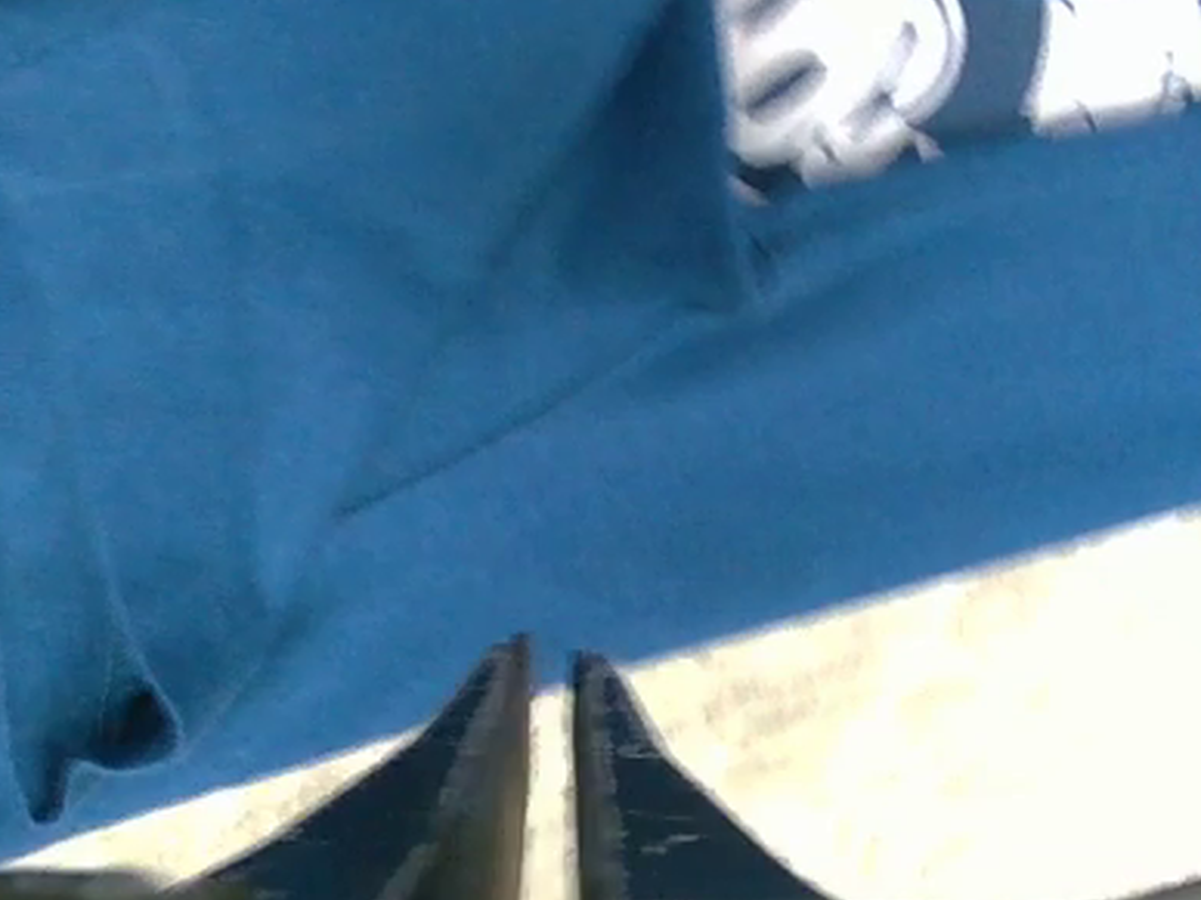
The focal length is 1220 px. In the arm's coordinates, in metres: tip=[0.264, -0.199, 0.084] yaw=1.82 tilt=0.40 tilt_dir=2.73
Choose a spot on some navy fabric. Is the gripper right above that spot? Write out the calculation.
Navy fabric: pixel (202, 292)
Spot straight below the gripper: (470, 430)
Offset right in the picture ≈ -0.038 m
Offset up in the picture ≈ 0.030 m
Picture right, in the arm's axes = (cos(yaw), sin(yaw)) = (cos(1.82), sin(1.82)) = (-0.247, 0.969)
Picture up, in the arm's axes = (-sin(yaw), cos(yaw)) = (-0.969, -0.247)
Move = offset right × picture right + offset up × picture up = -0.038 × (-0.247, 0.969) + 0.030 × (-0.969, -0.247) = (-0.020, -0.044) m
New position = tip + move = (0.264, -0.199) + (-0.020, -0.044) = (0.244, -0.243) m
Distance to move = √((-0.020)² + (-0.044)²) = 0.048 m
Lined up (within 0.02 m)? 0.048 ≥ 0.02, so no
